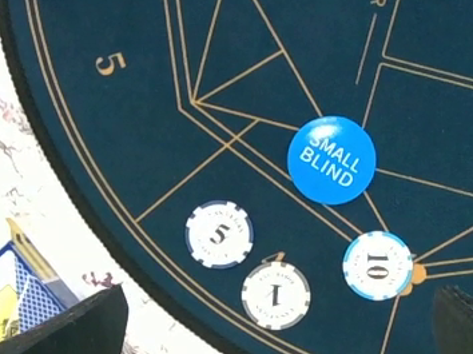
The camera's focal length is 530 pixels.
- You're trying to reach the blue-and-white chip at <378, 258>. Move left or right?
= right
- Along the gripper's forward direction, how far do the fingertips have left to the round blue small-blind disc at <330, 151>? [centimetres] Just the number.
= 14.5
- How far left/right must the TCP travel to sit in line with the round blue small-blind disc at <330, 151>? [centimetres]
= 2.5 right
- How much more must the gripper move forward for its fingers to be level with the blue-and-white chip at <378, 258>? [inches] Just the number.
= 4.0
